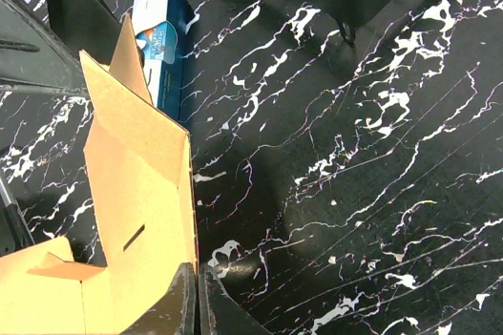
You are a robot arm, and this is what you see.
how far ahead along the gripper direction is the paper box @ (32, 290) about 127 mm
